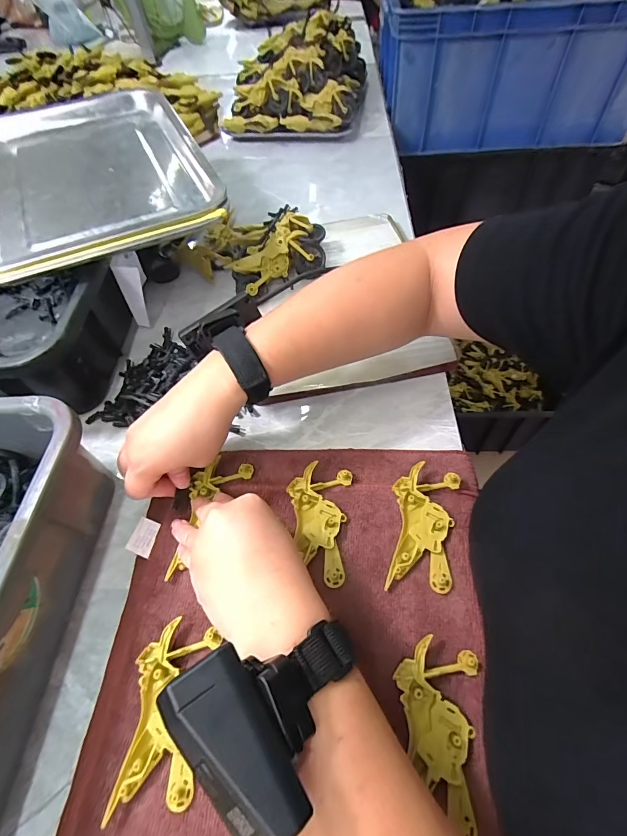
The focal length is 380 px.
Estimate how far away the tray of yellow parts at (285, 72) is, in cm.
74.1
